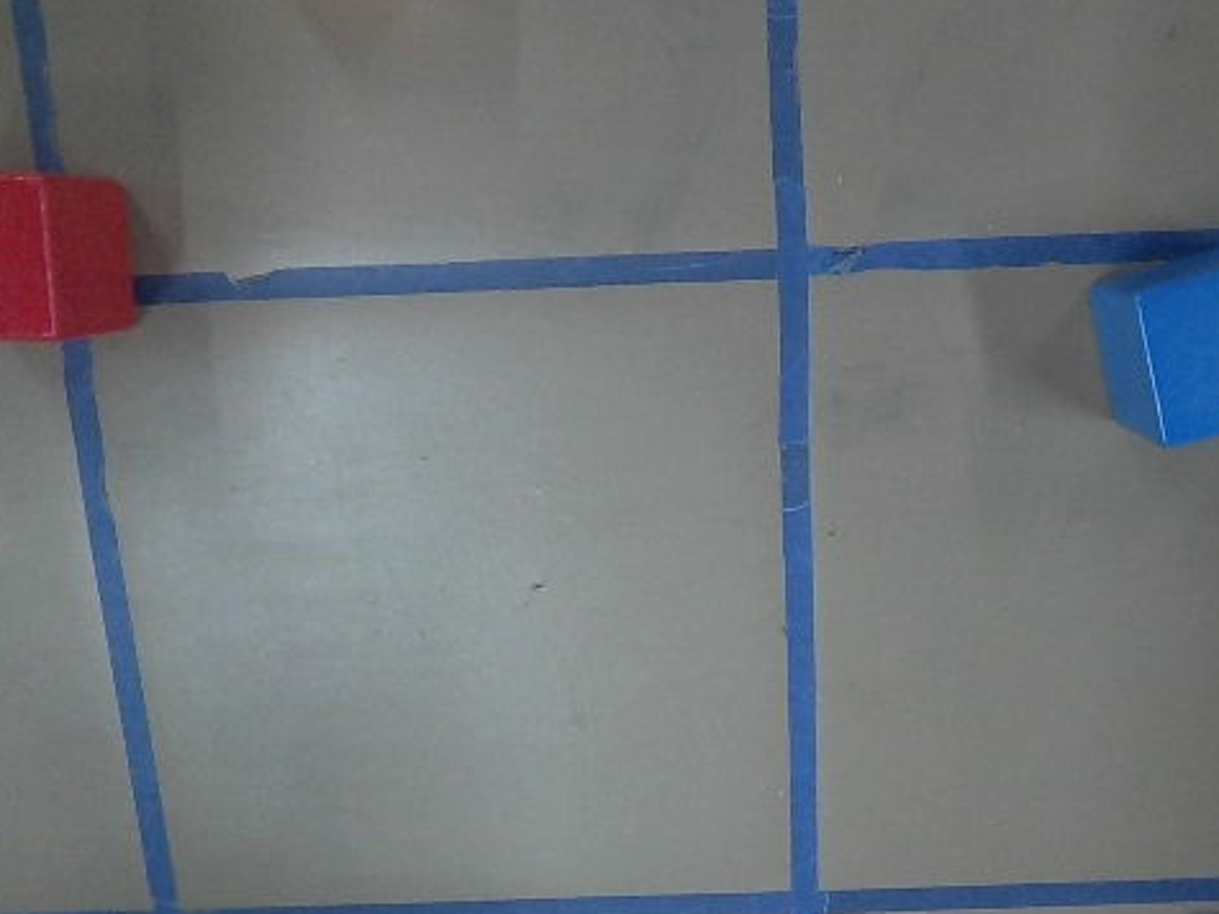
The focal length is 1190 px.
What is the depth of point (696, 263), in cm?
39.8
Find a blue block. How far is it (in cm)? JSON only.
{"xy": [1202, 337], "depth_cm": 35.2}
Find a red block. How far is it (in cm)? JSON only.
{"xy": [11, 255], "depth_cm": 35.1}
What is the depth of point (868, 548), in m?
0.421
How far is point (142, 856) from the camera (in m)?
0.452
